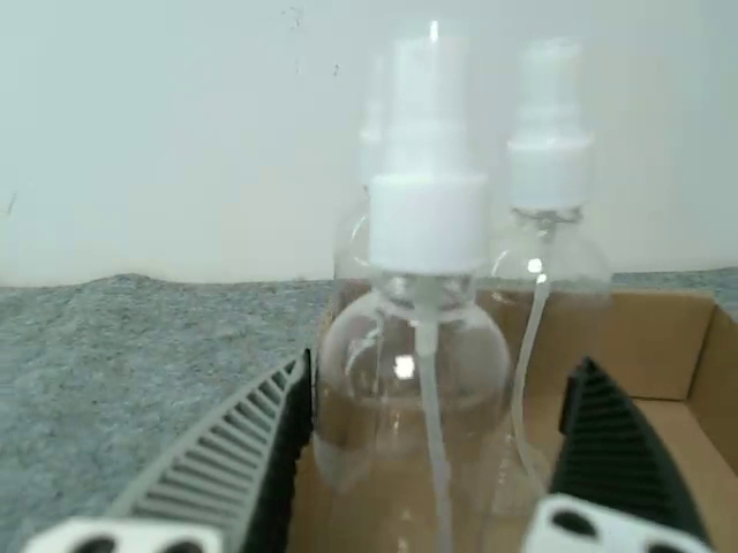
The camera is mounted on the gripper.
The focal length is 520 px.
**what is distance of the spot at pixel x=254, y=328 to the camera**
29.4 centimetres

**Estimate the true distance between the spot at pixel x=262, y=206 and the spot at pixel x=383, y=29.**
12.8 centimetres

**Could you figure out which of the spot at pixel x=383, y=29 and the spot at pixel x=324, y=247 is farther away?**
the spot at pixel x=324, y=247

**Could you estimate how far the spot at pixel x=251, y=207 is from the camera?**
33.4 centimetres

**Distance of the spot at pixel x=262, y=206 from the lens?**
33.4 centimetres

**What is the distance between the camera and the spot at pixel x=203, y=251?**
34.3 centimetres

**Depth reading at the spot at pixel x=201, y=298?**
32.0 centimetres

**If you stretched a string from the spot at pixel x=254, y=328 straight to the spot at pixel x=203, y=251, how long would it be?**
8.0 centimetres

